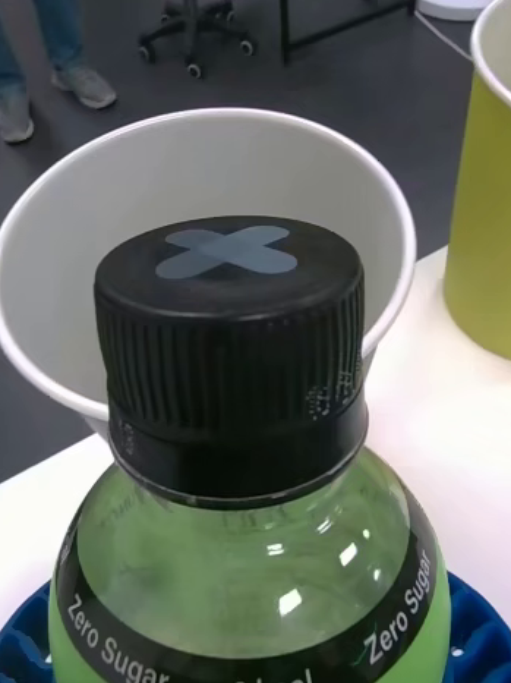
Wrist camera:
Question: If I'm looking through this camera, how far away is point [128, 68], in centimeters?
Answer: about 216.2 centimeters

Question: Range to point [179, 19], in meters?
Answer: about 2.140 meters

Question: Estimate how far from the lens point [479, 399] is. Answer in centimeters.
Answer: about 47.4 centimeters

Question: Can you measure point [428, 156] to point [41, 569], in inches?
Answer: about 66.1 inches

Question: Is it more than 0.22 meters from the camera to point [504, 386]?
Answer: yes

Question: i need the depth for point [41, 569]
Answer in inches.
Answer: about 16.2 inches

